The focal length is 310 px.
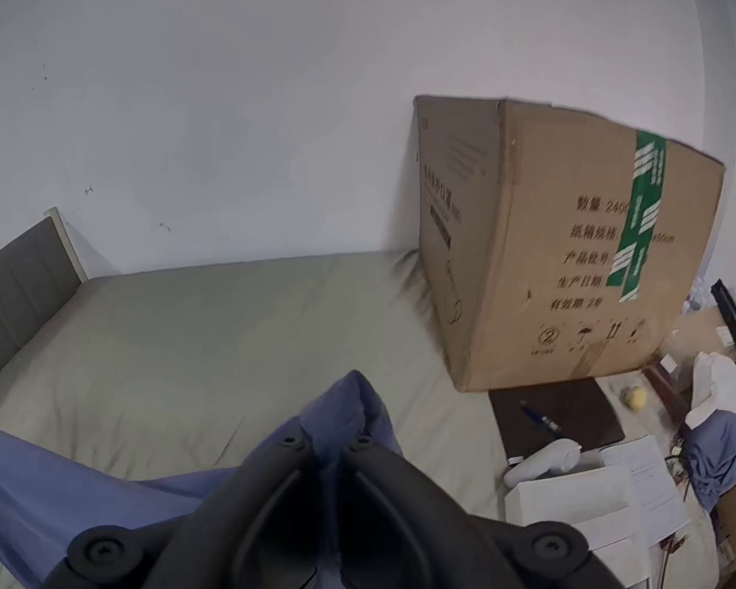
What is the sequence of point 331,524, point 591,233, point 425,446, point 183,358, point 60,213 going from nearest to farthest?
point 331,524 → point 591,233 → point 425,446 → point 183,358 → point 60,213

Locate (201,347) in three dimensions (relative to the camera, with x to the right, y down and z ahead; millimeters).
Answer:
(-405, 133, 683)

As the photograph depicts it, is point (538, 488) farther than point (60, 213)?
No

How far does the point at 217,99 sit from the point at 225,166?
22.4cm

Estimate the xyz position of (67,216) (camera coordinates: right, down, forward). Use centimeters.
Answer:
(-131.1, -35.5, 90.0)

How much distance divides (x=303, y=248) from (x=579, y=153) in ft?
2.95

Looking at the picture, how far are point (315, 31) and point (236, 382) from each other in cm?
95.1

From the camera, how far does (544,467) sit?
38.3 centimetres

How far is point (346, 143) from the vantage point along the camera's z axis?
87.2cm

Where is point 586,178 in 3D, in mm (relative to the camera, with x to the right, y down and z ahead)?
(296, -150, 336)

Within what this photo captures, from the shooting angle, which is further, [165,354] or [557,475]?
[165,354]

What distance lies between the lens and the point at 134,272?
1.08m

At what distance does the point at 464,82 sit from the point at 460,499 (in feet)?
3.33

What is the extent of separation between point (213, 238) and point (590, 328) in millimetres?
1141

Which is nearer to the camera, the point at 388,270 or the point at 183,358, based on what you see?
the point at 183,358

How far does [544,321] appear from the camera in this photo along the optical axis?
18.56 inches

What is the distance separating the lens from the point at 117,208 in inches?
36.16

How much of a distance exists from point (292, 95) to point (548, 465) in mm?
1053

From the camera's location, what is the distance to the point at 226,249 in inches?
41.39

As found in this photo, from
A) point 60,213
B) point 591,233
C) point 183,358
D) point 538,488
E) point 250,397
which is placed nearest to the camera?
point 538,488

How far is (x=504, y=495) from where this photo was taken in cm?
39.6

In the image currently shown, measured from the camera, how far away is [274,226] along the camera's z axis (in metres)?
1.01

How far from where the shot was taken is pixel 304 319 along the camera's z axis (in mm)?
769
